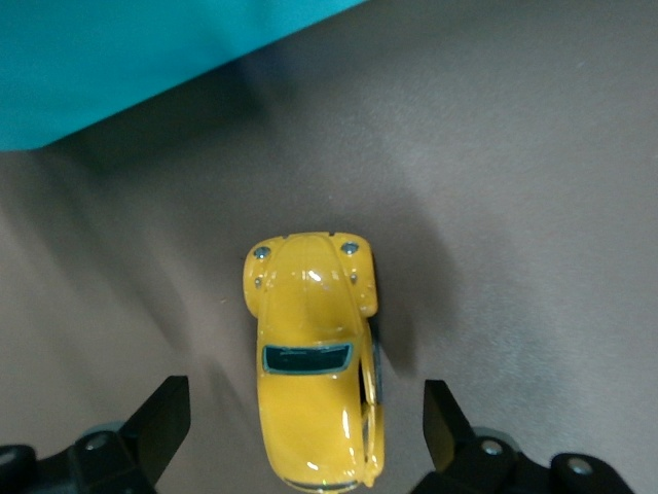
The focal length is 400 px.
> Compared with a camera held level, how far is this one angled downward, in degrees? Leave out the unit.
78
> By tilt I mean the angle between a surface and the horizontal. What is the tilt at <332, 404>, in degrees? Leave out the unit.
14
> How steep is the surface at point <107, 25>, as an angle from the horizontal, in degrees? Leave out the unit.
86
